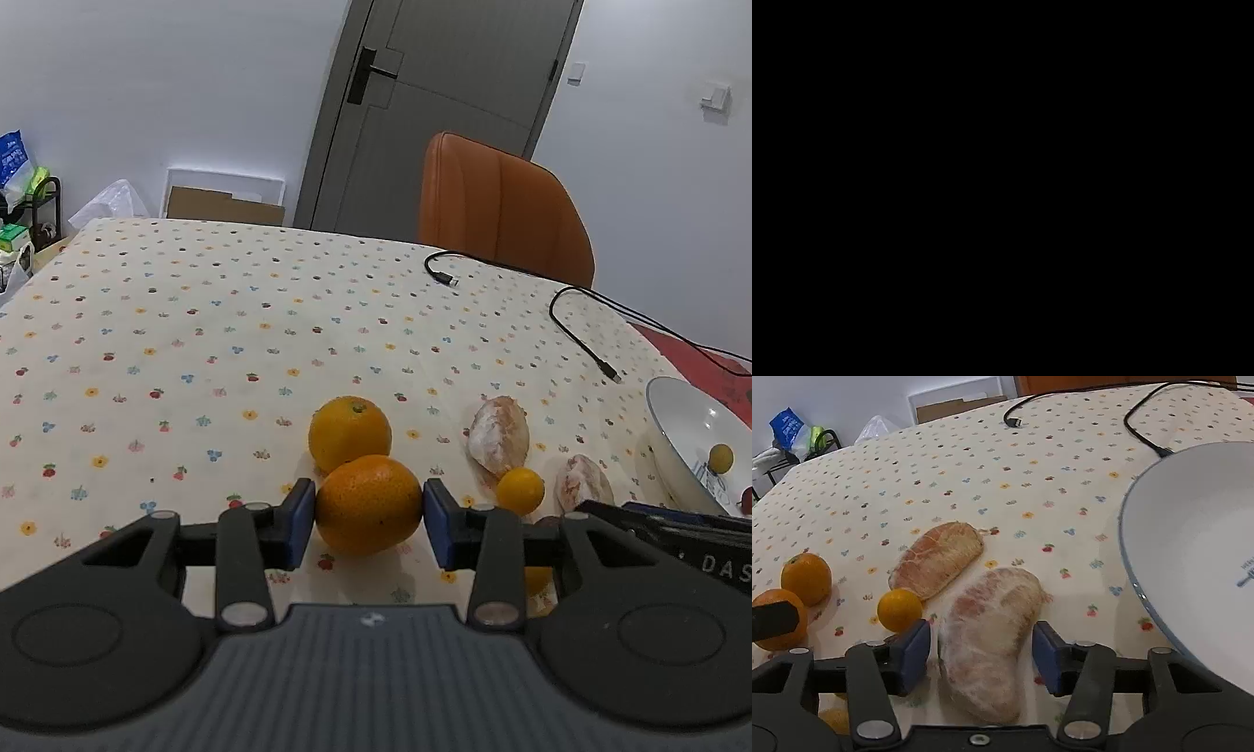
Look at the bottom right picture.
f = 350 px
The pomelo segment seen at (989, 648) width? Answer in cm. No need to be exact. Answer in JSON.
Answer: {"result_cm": 4}
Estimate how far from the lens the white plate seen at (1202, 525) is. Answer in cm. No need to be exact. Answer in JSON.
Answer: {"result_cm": 19}
